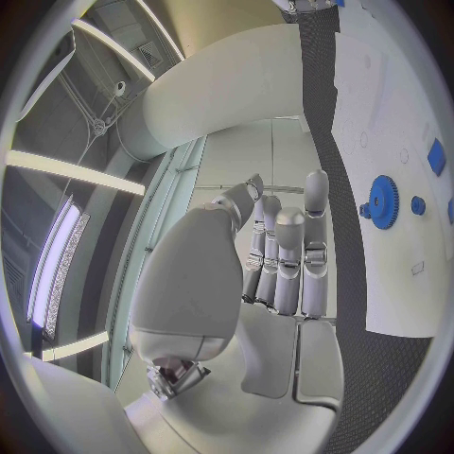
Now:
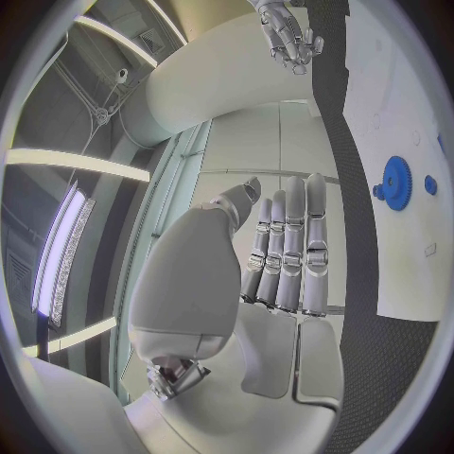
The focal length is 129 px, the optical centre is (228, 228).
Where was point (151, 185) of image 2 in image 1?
[146, 199]
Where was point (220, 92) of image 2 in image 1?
[215, 109]
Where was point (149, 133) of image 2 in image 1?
[145, 147]
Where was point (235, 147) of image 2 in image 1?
[228, 163]
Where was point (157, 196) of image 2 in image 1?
[151, 210]
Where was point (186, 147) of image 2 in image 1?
[181, 161]
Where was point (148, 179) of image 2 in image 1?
[142, 192]
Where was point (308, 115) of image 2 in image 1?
[300, 131]
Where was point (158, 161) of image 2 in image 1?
[153, 175]
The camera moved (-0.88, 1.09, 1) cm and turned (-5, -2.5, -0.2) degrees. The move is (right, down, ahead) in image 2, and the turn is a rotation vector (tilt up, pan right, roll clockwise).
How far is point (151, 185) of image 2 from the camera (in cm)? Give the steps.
Match in image 1: (146, 199)
Lens distortion: too large to triangulate
Depth by eye ≈ 162.8 cm
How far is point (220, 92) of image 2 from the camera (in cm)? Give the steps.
Match in image 1: (215, 109)
Lens distortion: too large to triangulate
Depth by eye ≈ 84.5 cm
